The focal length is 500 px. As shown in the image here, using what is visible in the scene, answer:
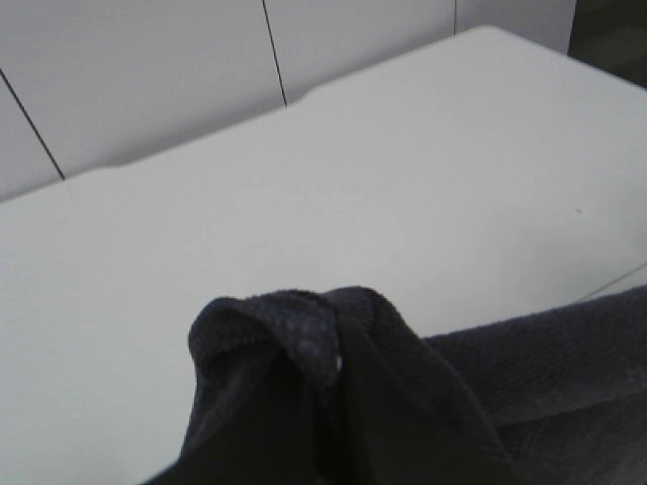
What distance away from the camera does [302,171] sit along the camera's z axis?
74.4 cm

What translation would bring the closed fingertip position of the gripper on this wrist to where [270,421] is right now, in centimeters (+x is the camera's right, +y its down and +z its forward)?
(-0.8, -0.2, -4.6)

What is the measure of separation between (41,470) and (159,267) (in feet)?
0.815

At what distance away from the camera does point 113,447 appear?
45.9 cm

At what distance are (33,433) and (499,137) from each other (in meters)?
0.677

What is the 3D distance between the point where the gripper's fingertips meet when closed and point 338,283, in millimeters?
448

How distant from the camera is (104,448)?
460 millimetres

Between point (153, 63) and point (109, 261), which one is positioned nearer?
point (109, 261)

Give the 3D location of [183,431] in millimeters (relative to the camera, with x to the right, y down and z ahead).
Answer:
(-126, 194, 460)

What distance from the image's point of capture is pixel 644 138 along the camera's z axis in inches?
26.91

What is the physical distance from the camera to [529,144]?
0.713 meters

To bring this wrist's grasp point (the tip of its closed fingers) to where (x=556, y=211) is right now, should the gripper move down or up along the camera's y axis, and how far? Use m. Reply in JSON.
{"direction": "up", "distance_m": 0.042}

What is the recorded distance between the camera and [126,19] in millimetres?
742

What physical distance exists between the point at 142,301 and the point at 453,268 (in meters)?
0.363

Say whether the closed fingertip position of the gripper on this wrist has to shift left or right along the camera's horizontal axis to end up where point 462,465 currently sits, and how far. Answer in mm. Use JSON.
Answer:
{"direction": "right", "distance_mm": 18}

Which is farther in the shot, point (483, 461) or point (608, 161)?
point (608, 161)

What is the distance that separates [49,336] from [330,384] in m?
0.580

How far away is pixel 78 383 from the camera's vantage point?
20.35 inches

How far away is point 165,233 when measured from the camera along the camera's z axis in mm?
679

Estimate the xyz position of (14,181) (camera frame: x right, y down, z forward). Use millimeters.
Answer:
(-483, -61, 792)

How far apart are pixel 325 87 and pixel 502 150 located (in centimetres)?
37.1

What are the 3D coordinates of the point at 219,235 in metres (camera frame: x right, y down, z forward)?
(-0.134, 0.021, 0.659)

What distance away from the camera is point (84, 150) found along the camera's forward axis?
817 millimetres

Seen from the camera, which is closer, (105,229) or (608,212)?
(608,212)

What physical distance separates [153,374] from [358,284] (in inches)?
9.24

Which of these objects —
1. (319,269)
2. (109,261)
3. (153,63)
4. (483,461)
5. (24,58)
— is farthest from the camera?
(153,63)

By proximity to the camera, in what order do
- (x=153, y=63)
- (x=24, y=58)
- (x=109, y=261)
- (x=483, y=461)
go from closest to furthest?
(x=483, y=461) < (x=109, y=261) < (x=24, y=58) < (x=153, y=63)
